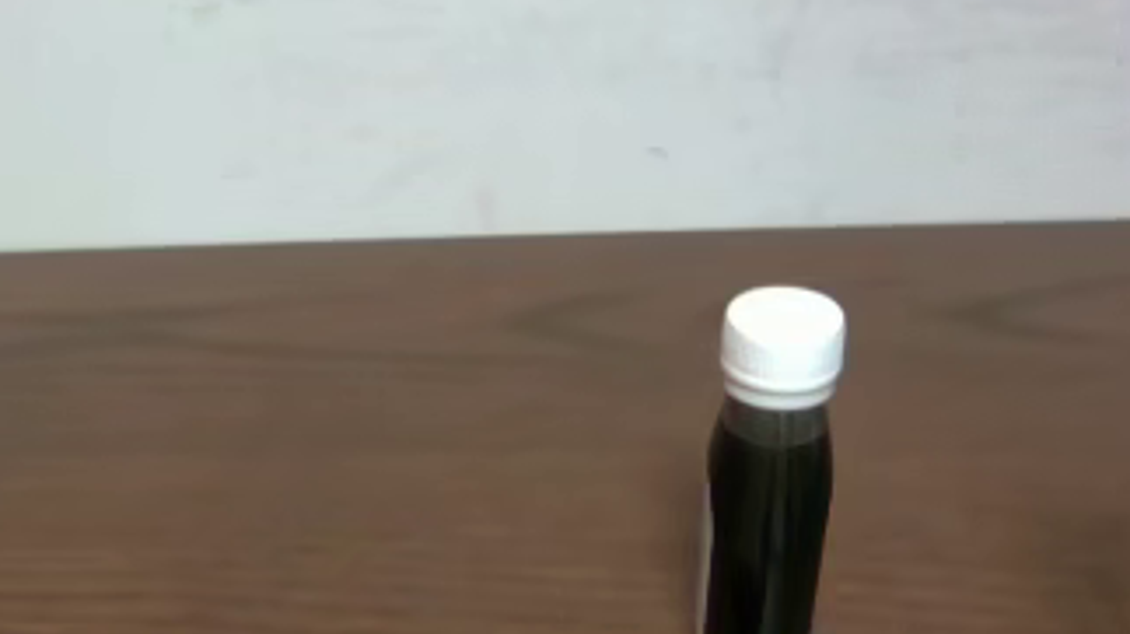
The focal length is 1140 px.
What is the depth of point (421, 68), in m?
0.550
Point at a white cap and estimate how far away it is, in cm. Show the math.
Pixel: (781, 324)
Opposite edges: (783, 288), (783, 408)
Size in the image = 408 - 288 = 120 px
Physical size ≈ 2.9 cm
Depth = focal length * physical size / size in the image = 1140 * 2.9 / 120 = 27.6 cm
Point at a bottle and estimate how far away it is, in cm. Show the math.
Pixel: (767, 502)
Opposite edges: (709, 483), (831, 494)
Size in the image = sqrt((831 - 709)^2 + (494 - 483)^2) = 122 px
Physical size ≈ 3.1 cm
Depth = focal length * physical size / size in the image = 1140 * 3.1 / 122 = 29.0 cm
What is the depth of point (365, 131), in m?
0.569
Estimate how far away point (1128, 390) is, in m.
0.443
